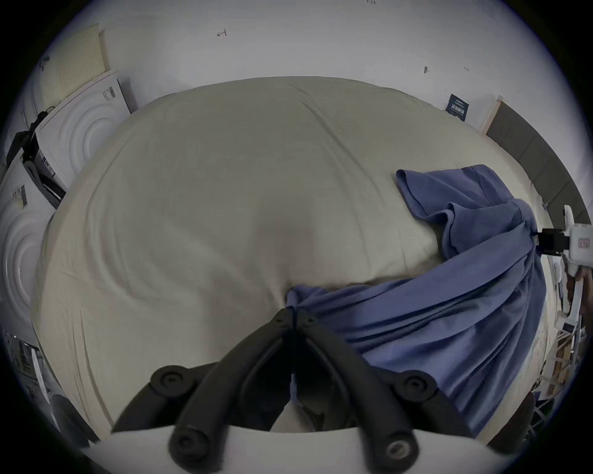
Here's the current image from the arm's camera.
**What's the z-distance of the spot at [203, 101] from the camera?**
33.6 centimeters

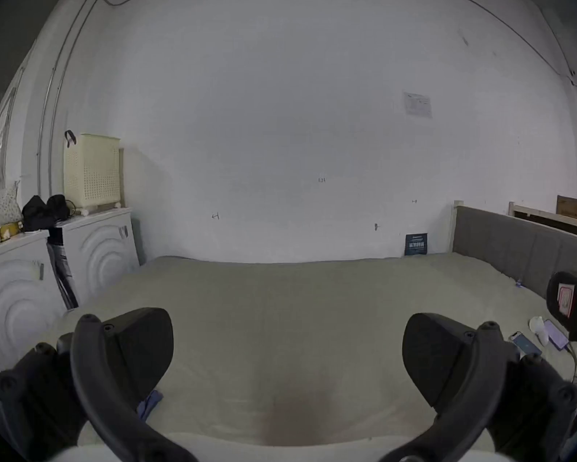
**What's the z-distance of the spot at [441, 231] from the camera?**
118.0 centimeters

